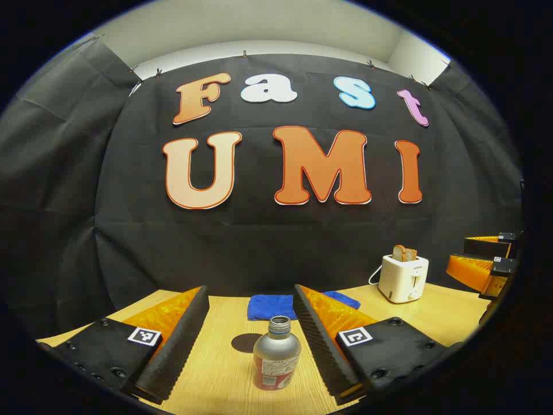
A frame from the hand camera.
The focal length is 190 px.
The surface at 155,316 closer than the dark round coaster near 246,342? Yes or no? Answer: yes
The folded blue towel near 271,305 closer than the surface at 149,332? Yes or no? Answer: no
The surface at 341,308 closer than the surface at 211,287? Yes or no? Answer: yes
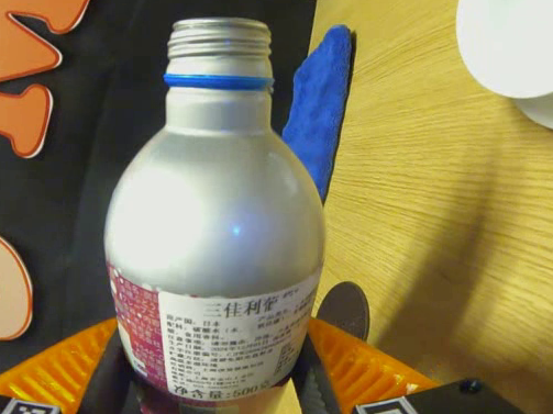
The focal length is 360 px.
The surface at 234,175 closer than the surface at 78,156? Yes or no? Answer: yes
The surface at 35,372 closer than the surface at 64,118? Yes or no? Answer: yes
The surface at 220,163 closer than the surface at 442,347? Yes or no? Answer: yes
